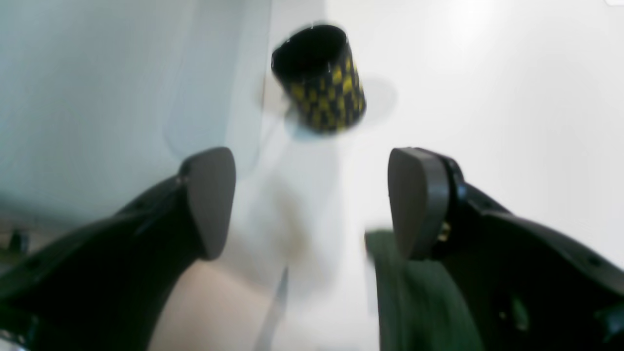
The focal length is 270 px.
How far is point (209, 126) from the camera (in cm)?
38.0
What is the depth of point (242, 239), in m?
0.31
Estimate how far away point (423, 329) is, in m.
0.20
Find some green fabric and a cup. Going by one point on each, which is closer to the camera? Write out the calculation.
Green fabric: at (425, 320), depth ≈ 20.6 cm
Cup: at (328, 81), depth ≈ 23.9 cm
Comparison: 20.6 < 23.9
Answer: green fabric
